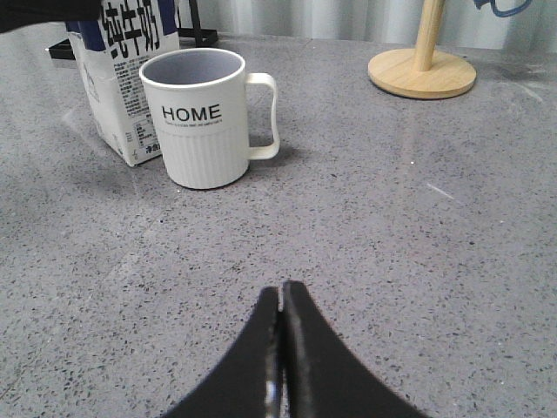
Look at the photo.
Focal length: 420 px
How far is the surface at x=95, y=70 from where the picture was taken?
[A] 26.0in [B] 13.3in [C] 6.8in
B
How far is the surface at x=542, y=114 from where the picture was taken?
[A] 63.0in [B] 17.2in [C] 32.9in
B
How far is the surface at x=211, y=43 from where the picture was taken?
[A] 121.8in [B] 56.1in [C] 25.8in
C
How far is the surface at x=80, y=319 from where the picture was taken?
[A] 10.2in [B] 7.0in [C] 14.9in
A
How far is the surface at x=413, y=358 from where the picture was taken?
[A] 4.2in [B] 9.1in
B
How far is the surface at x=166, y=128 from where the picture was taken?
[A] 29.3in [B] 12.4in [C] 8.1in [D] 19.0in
B
